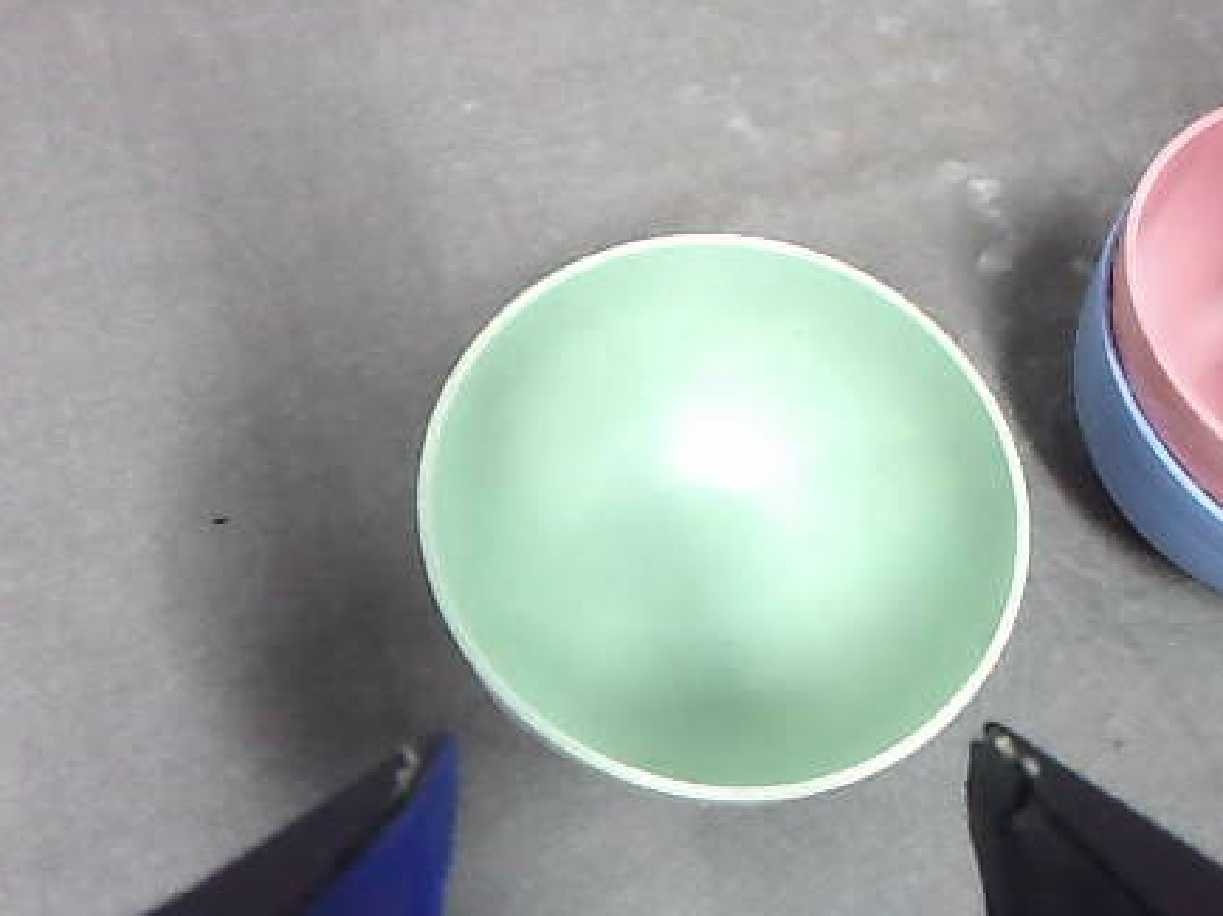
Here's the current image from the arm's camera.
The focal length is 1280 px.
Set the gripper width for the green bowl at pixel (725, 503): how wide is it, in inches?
roughly 5.7in
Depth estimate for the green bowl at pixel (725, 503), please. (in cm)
Estimated at 38.9cm.
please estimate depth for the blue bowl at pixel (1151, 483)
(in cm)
34.2cm or so.
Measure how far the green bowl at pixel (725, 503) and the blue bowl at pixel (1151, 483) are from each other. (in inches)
It comes to 4.8in.
